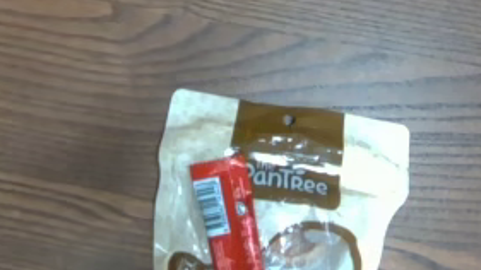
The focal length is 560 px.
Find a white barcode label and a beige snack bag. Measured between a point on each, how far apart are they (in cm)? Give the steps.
White barcode label: at (206, 187), depth: about 32.7 cm
Beige snack bag: at (327, 158), depth: about 34.6 cm
Offset across the image: about 7.6 cm
Depth offset = 34.6 - 32.7 = 1.9 cm
Distance = sqrt(offset across the image^2 + depth offset^2) = sqrt(7.6^2 + 1.9^2) = 7.8 cm
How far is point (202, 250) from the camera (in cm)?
33.3
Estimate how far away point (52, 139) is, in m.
0.362
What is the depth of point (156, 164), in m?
0.360
